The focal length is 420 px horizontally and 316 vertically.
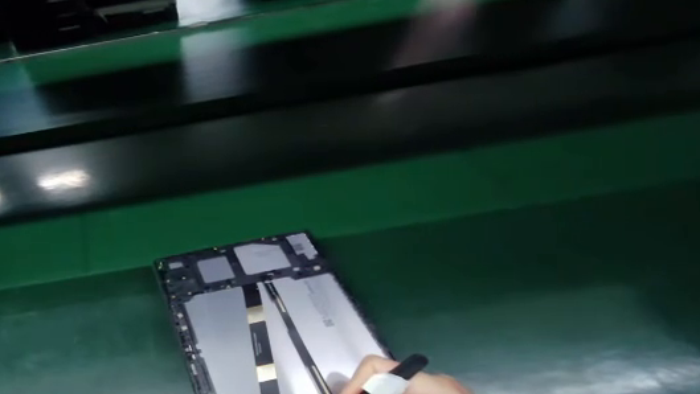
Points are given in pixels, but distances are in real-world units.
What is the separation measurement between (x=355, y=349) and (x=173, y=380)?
5.87 inches

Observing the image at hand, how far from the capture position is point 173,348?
313 mm

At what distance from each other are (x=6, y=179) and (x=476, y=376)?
1.176 m

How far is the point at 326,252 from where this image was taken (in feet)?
1.341

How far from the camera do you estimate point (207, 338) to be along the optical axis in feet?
1.007

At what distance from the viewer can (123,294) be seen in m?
0.350

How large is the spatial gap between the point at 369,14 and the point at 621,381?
0.950 metres

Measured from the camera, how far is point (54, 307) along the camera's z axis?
0.321 m

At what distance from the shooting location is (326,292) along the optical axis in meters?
0.371

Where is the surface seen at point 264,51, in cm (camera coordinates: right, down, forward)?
(-18.1, -39.3, 99.3)

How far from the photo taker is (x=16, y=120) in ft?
2.407

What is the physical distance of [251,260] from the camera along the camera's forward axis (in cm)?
38.0

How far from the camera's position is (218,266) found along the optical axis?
0.368 meters

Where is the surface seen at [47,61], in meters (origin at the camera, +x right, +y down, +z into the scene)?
(-0.530, -0.347, 0.728)

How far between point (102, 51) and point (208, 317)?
2.492 feet

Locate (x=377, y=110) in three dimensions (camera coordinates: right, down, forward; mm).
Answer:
(45, -255, 1174)
